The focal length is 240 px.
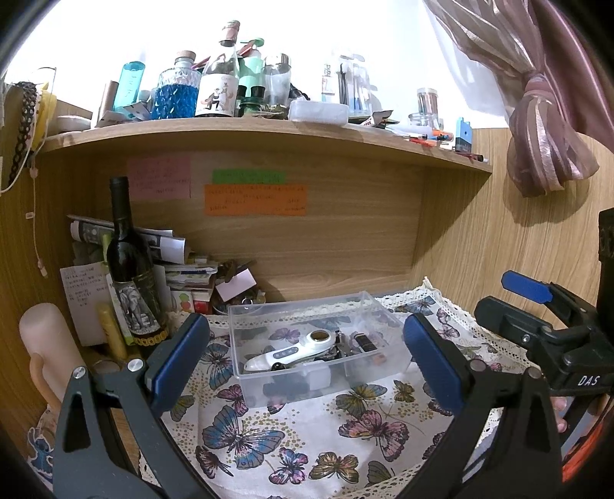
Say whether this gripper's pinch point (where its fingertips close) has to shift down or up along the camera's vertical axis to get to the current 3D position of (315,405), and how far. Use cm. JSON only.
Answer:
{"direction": "down", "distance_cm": 17.7}

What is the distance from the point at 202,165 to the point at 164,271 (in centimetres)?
21.7

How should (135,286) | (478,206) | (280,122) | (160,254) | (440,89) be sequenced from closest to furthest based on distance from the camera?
(280,122) < (135,286) < (160,254) < (478,206) < (440,89)

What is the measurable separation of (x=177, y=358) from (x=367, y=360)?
0.267m

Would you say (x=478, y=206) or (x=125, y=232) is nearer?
(x=125, y=232)

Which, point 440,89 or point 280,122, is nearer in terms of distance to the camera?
point 280,122

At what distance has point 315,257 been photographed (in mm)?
534

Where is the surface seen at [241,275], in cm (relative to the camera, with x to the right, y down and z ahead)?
(-12.2, 5.1, 42.3)

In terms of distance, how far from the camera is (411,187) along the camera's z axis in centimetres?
55.4

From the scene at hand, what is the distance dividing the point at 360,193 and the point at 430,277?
11.15 inches

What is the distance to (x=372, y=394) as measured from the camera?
0.930 feet

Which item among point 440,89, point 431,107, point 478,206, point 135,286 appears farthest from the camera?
point 440,89

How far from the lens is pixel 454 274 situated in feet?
1.542

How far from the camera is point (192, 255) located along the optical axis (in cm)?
42.4

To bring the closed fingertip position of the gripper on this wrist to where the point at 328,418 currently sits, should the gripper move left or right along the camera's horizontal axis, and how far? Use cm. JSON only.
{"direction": "right", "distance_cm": 2.7}

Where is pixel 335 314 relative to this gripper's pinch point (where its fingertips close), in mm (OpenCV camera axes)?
(60, 105, 357)

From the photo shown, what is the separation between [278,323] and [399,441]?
31.1 centimetres

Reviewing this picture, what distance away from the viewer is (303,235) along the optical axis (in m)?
0.511

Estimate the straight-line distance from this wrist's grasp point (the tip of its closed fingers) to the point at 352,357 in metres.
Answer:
0.182

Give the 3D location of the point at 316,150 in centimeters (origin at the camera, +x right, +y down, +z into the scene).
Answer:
(1.6, -17.4, 39.5)

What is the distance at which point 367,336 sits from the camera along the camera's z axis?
0.427 metres

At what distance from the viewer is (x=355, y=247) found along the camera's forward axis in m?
0.557

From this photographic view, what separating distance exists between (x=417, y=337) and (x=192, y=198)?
1.471ft

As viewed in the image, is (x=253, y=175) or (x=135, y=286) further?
(x=253, y=175)

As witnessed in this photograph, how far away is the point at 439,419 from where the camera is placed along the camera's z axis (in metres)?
0.222

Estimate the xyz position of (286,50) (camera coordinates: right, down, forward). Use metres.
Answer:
(-0.049, -0.442, 0.389)

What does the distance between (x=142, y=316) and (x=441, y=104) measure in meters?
0.801
